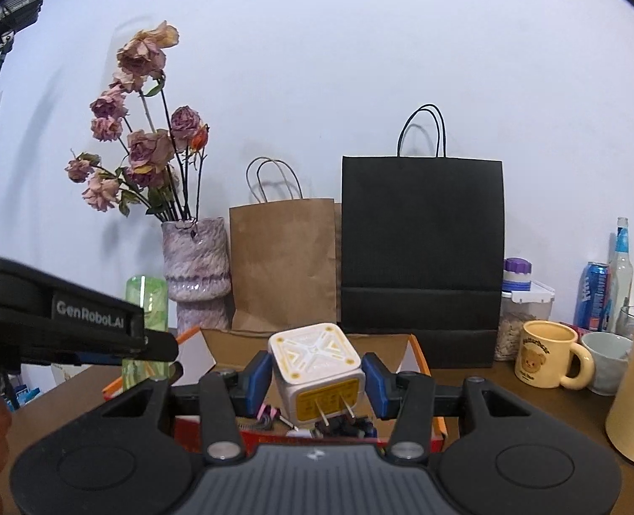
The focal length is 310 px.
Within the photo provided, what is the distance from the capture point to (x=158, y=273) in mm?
688

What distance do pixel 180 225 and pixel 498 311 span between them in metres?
0.544

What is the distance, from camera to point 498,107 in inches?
19.02

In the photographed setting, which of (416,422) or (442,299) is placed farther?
(442,299)

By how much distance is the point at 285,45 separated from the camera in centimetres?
55.4

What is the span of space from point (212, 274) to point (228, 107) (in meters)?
0.358

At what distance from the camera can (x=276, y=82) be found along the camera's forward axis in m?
0.570

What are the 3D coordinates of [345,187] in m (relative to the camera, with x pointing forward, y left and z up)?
(0.465, -0.043, 0.106)

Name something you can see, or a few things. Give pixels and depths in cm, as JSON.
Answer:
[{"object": "yellow bear mug", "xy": [548, 353], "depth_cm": 33.5}]

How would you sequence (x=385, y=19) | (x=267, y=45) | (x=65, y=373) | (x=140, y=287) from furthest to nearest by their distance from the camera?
(x=65, y=373)
(x=267, y=45)
(x=385, y=19)
(x=140, y=287)

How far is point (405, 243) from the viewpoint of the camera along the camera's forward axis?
17.71 inches

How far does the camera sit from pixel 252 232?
1.861 feet

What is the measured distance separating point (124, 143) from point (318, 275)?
0.619 metres

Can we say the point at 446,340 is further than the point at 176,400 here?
Yes

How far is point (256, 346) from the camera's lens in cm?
45.4

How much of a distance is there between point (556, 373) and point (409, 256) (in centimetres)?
29.2

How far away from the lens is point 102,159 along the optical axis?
0.689m

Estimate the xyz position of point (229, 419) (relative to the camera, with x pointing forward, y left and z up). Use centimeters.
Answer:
(6.5, 2.1, -3.8)
